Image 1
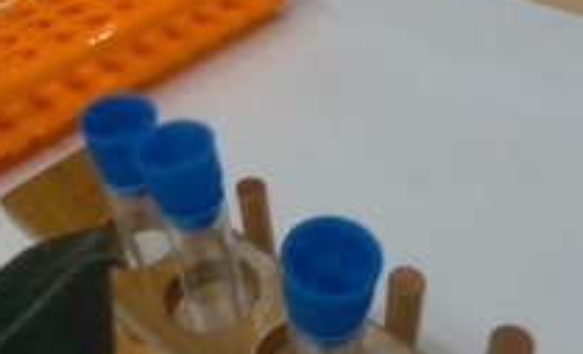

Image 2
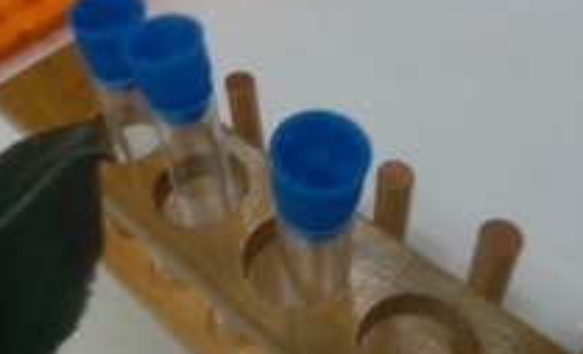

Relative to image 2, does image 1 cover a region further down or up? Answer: Up
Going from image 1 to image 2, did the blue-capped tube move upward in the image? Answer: Yes
